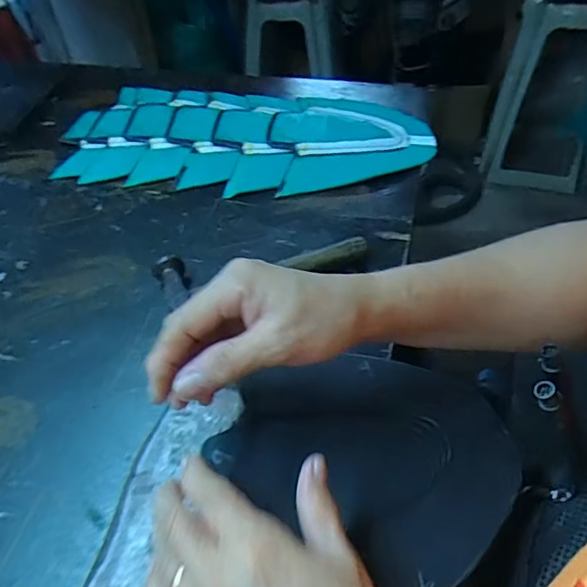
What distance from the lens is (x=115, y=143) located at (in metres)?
0.640

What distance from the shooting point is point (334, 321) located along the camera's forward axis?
0.907ft

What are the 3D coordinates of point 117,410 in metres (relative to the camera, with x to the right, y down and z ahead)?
(-0.133, 0.088, 0.390)

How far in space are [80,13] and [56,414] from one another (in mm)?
1647

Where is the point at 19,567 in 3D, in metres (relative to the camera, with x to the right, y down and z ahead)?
(-0.167, 0.167, 0.315)

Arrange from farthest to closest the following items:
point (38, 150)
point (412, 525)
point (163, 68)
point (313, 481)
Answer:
point (163, 68) → point (38, 150) → point (412, 525) → point (313, 481)

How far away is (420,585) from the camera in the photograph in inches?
10.81

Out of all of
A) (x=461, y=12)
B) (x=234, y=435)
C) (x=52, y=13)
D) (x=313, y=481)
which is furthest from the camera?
(x=52, y=13)

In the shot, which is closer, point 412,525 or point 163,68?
point 412,525

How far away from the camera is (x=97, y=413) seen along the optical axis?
1.276ft

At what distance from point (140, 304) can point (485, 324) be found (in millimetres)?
294

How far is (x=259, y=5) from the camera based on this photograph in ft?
5.077

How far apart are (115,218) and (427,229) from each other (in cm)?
121.8

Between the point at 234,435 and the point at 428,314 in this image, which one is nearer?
the point at 428,314

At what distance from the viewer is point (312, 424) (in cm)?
34.6

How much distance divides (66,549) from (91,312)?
0.668 ft

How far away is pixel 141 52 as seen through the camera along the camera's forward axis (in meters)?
1.546

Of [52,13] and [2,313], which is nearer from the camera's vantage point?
[2,313]

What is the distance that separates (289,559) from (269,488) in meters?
0.109

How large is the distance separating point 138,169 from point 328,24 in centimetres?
139.2

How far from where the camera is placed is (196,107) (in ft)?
2.223

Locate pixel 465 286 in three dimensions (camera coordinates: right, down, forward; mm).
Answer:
(103, -4, 311)

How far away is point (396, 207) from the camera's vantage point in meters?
0.537
